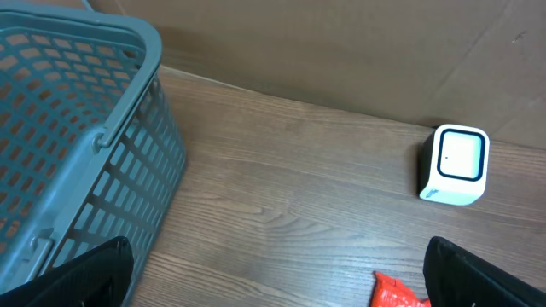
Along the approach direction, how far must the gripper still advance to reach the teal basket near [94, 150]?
18.3 cm
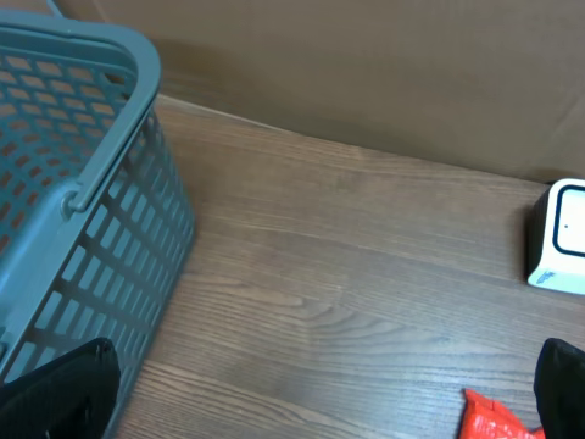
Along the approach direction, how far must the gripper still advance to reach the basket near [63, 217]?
17.1 cm
